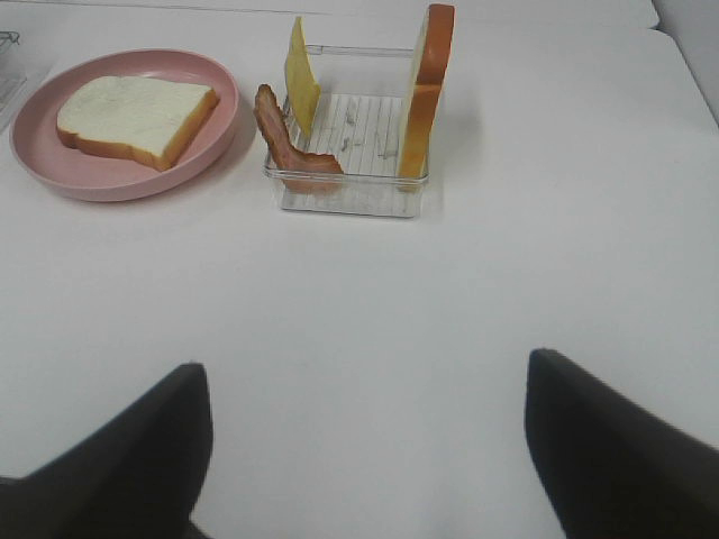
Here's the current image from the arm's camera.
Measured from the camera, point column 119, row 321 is 0.41 m away.
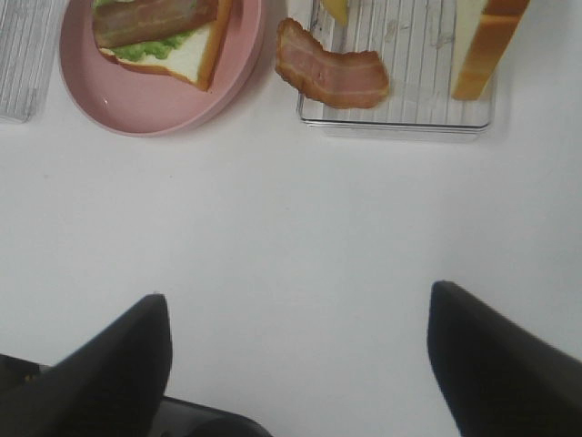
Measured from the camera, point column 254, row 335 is 0.37 m away.
